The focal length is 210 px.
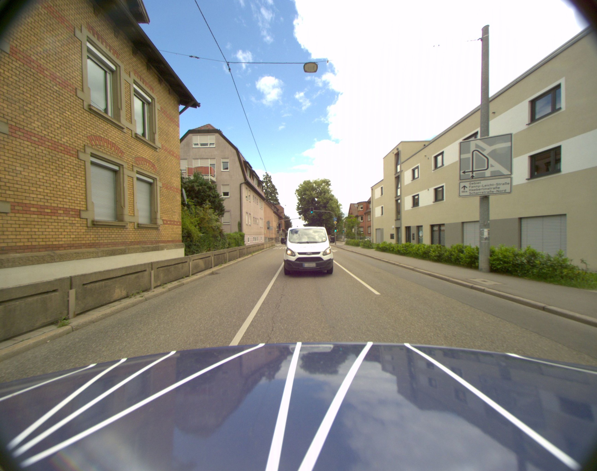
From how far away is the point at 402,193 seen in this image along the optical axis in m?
24.5

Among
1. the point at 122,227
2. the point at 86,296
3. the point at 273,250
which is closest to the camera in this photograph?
the point at 86,296

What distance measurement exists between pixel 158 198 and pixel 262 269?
5652mm

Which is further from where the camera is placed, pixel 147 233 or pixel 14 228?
pixel 147 233

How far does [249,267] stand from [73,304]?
7794 mm

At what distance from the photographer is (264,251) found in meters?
22.9

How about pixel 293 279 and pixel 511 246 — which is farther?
pixel 511 246

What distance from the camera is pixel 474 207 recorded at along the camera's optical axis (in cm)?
1447

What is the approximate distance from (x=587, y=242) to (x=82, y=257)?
18.2m

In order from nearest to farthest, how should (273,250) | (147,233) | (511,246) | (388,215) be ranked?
(147,233)
(511,246)
(273,250)
(388,215)

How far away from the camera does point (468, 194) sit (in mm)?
7789

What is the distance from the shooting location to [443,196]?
1767cm

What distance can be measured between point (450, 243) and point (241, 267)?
16113mm

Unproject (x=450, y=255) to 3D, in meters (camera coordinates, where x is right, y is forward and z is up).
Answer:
(7.24, 10.07, -0.85)

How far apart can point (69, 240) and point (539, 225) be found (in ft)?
61.9

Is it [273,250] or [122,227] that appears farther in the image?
[273,250]

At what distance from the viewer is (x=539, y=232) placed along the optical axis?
1057 centimetres

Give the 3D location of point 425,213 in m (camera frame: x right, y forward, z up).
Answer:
(12.01, 20.05, 2.34)

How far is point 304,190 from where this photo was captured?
57708 mm

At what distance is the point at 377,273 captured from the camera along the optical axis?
9.56 metres

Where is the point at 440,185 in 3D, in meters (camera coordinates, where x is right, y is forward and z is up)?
(11.97, 17.86, 4.42)

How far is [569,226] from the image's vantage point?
9.25 metres

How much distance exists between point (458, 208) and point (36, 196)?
21.2 metres
